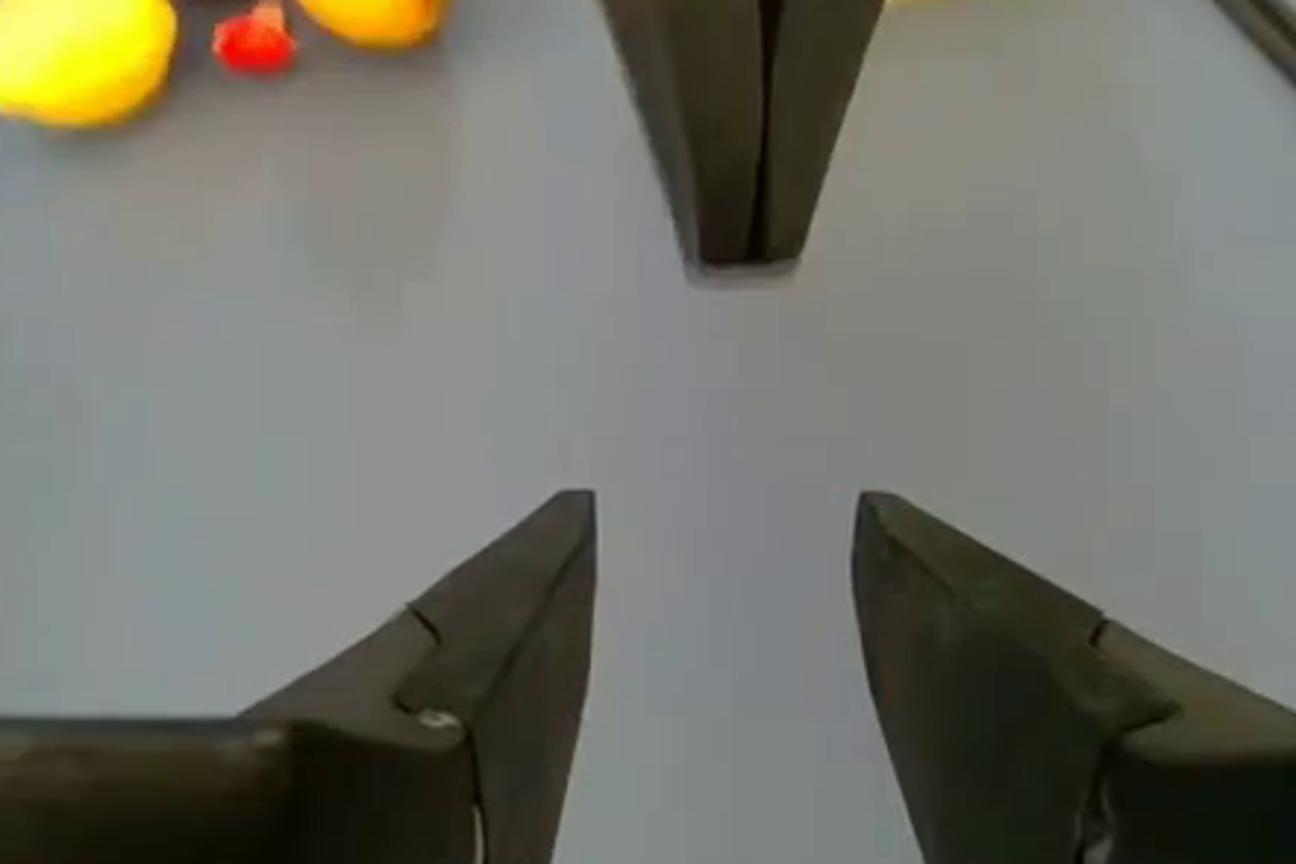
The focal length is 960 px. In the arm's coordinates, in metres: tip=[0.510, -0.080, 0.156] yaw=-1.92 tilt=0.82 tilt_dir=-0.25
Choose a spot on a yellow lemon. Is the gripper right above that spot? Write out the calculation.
Yellow lemon: at (80, 19)
Where the gripper would land: (750, 705)
Error right in the picture ~ -0.217 m
Error up in the picture ~ 0.217 m
Picture right, in the arm's axes = (cos(yaw), sin(yaw)) = (cos(-1.92), sin(-1.92)) = (-0.342, -0.940)
Picture up, in the arm's axes = (-sin(yaw), cos(yaw)) = (0.940, -0.342)
Move = error right * picture right + error up * picture up = -0.217 * (-0.342, -0.940) + 0.217 * (0.940, -0.342) = (0.278, 0.130) m
Goal = tip + move = (0.510, -0.080) + (0.278, 0.130) = (0.788, 0.050) m
Distance to move = sqrt(0.278**2 + 0.130**2) = 0.307 m
Lined up (within 0.02 m)? 0.307 >= 0.02, so no
